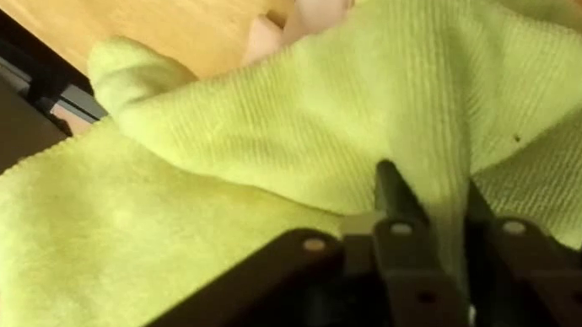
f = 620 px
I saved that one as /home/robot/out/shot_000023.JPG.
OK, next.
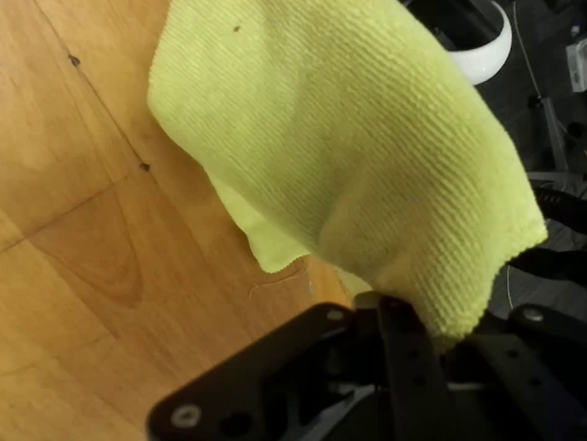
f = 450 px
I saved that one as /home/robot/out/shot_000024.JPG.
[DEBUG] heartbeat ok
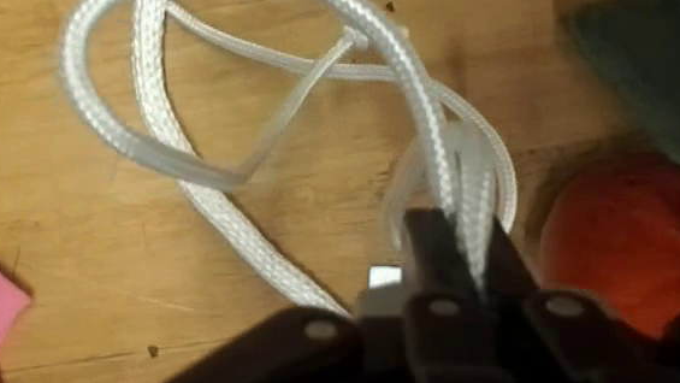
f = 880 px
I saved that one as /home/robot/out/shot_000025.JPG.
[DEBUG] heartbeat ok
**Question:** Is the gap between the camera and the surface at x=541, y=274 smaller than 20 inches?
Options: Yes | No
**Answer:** Yes

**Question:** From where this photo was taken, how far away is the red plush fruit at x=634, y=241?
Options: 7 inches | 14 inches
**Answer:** 14 inches

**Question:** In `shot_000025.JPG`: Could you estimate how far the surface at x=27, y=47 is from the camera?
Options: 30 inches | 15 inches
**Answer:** 15 inches

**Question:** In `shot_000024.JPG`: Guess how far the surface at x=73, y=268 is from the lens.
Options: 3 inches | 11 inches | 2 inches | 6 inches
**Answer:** 11 inches

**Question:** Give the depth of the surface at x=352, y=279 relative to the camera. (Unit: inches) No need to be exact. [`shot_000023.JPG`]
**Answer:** 5 inches

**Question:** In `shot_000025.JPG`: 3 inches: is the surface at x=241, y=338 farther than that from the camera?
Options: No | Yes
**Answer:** Yes

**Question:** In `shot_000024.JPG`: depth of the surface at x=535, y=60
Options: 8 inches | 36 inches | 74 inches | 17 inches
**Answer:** 74 inches

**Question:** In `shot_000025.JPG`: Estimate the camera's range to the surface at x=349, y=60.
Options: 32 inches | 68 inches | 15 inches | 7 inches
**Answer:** 15 inches

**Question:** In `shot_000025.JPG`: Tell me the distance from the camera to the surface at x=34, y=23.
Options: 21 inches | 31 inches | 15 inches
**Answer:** 15 inches

